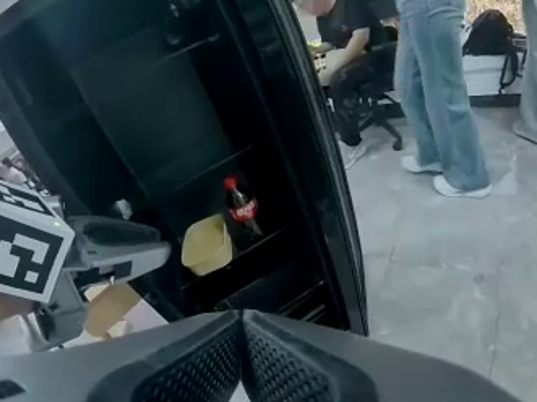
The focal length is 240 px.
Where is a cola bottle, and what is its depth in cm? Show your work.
Location: (240, 203)
Edge pixels: (224, 186), (259, 225)
Apparent size = √((259 − 224)² + (225 − 186)²) = 52 px
Physical size ≈ 11.7 cm
Distance = focal length × physical size / apparent size = 240 × 11.7 / 52 = 54.0 cm
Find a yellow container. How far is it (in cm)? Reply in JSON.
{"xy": [205, 243], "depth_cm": 58.7}
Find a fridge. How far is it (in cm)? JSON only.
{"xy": [154, 34], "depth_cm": 43.6}
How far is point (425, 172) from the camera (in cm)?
112.1
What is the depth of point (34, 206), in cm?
16.0
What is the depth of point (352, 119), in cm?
135.3
